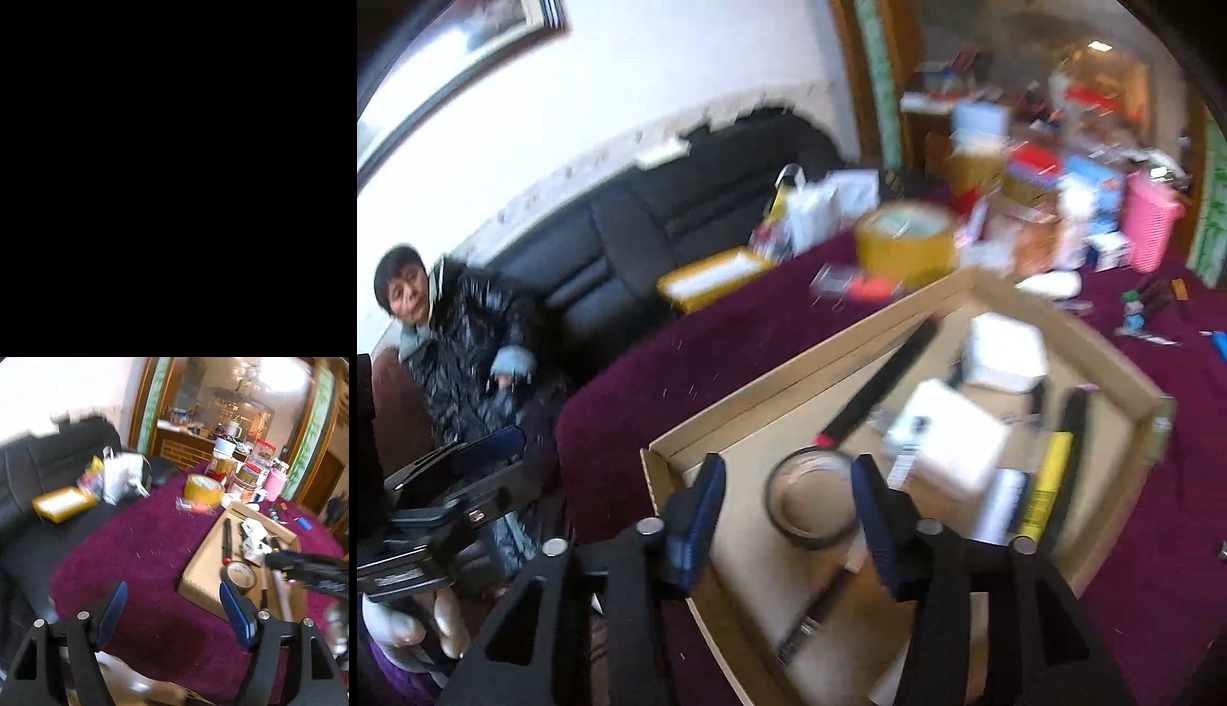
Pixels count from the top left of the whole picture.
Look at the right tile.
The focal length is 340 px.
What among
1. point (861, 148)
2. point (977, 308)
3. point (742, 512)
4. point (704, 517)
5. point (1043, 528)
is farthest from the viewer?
point (861, 148)

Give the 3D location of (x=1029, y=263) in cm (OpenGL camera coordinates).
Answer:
(23.9, 11.0, -25.1)

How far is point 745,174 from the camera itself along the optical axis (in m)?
1.04

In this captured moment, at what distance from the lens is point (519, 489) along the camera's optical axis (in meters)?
0.11

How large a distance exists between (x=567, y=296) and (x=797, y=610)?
105.5 cm

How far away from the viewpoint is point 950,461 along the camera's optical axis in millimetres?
149

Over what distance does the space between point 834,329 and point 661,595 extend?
0.827ft

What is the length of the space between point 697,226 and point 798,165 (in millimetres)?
497

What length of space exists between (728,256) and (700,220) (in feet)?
0.52

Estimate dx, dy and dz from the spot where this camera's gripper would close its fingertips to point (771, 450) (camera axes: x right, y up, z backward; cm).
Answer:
(-1.1, -1.4, -8.7)

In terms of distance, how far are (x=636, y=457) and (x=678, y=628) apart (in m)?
0.13

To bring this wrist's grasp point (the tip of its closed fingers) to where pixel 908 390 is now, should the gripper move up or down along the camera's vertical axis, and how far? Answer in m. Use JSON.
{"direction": "up", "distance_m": 0.026}

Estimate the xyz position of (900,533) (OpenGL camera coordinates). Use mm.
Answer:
(28, -39, -72)

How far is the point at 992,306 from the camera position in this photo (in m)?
0.25

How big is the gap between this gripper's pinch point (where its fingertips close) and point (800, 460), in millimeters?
66

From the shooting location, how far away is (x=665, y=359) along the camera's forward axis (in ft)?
0.99

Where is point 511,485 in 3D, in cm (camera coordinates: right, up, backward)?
(-12.3, -4.9, -10.5)

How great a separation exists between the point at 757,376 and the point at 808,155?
4.118 ft

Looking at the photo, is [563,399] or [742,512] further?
[563,399]

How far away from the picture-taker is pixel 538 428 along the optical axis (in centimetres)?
55.8

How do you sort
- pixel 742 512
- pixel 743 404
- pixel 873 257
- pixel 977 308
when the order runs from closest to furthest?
pixel 742 512 → pixel 743 404 → pixel 977 308 → pixel 873 257

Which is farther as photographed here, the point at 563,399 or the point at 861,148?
the point at 861,148

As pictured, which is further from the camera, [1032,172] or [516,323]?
[516,323]

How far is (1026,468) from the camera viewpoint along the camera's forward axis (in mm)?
158

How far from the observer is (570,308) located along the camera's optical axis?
870 millimetres

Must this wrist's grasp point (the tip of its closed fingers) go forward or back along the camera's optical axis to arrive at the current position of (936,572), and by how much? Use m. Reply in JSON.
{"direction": "back", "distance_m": 0.072}

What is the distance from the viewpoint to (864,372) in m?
0.24
